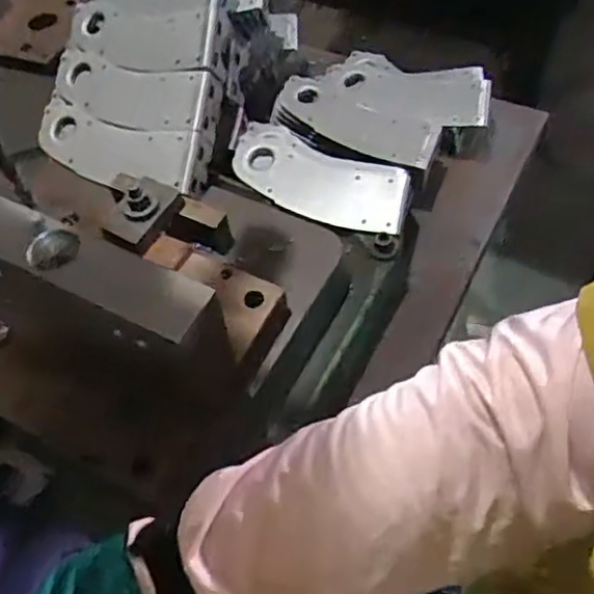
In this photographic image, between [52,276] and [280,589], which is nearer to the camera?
[280,589]

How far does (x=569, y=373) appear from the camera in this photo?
285 millimetres

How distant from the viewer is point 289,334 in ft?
1.687

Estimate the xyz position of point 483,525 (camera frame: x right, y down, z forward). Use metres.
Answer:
(0.088, 0.108, 0.325)

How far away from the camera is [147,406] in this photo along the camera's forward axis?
17.75 inches

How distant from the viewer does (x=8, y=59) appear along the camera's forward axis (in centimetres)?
80.2

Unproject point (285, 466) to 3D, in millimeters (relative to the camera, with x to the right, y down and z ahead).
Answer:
(-6, 83, 331)

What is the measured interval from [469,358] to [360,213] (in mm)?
278

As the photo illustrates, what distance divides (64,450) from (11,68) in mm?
585

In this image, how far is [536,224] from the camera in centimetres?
161.4

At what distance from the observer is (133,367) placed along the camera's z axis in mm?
462

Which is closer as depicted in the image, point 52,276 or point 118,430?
point 52,276

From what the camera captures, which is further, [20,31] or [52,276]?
[20,31]

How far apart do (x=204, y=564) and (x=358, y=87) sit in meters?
0.529

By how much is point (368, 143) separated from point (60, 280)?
0.351 meters

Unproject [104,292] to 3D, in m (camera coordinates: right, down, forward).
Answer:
(-0.114, -0.003, 0.386)

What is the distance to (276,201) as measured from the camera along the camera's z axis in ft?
1.965

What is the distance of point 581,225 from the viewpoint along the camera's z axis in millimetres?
1617

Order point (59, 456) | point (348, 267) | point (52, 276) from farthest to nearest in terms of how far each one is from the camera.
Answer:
point (348, 267), point (59, 456), point (52, 276)

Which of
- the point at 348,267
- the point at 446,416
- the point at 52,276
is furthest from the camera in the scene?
the point at 348,267

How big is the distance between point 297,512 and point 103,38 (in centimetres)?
51.9

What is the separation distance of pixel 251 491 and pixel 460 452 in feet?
0.332

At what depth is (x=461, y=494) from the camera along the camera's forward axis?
31.3cm
